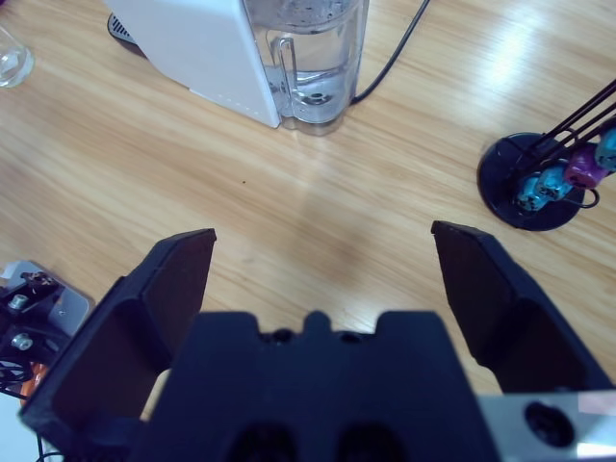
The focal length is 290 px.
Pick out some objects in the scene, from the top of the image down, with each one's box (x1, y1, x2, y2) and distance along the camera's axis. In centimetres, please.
- white coffee machine: [106, 0, 369, 134]; 23.5 cm
- clear glass cup: [244, 0, 369, 131]; 22.2 cm
- black capsule holder: [477, 80, 616, 231]; 30.5 cm
- purple coffee capsule: [565, 144, 609, 189]; 20.8 cm
- blue coffee capsule: [535, 164, 573, 201]; 23.9 cm
- blue coffee capsule: [516, 176, 549, 212]; 27.1 cm

